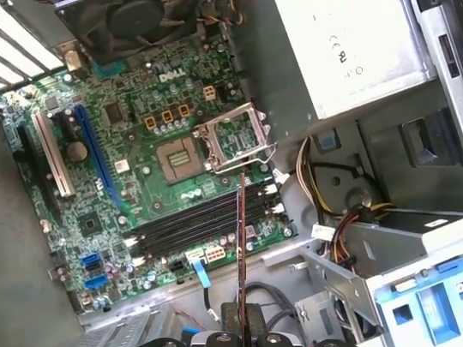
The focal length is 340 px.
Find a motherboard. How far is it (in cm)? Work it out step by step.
Location: (132, 149)
Opposite edges: (35, 207), (267, 130)
Apparent size = √((267 − 35)² + (207 − 130)²) = 244 px
Physical size ≈ 25.0 cm
Depth = focal length × physical size / apparent size = 340 × 25.0 / 244 = 34.8 cm
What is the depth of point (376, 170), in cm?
36.2
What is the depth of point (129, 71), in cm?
34.7
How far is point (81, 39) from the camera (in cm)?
24.7
